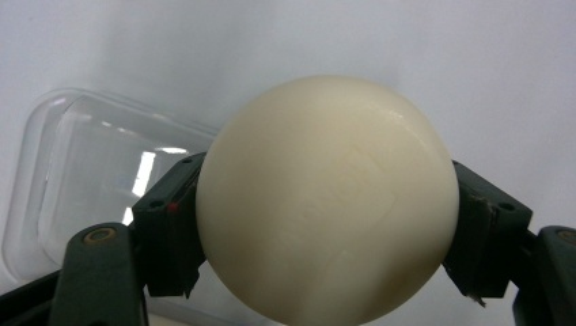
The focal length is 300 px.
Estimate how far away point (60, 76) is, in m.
0.140
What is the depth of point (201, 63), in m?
0.139
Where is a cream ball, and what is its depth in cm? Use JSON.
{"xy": [326, 196], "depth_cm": 6.7}
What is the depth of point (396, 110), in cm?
6.7
